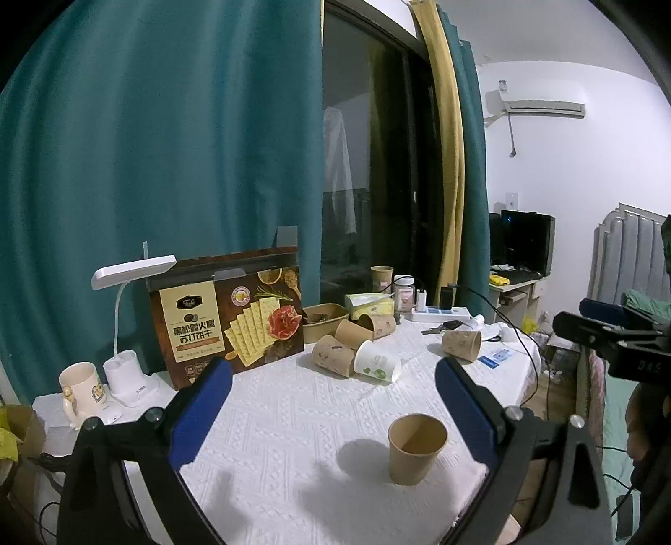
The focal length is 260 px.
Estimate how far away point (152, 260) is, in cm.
31.8
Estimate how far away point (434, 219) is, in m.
1.193
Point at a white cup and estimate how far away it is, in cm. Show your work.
Location: (373, 362)
Opposite edges: (373, 377), (382, 350)
Apparent span = √((382 - 373)² + (377 - 350)²) = 28 px
Real span ≈ 5.6 cm
Distance = focal length · real span / apparent span = 260 · 5.6 / 28 = 52.0 cm
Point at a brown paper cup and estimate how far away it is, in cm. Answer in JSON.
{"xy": [418, 437], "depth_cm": 28.8}
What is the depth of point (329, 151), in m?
1.517
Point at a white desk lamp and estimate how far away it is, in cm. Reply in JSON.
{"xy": [129, 385], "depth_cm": 37.7}
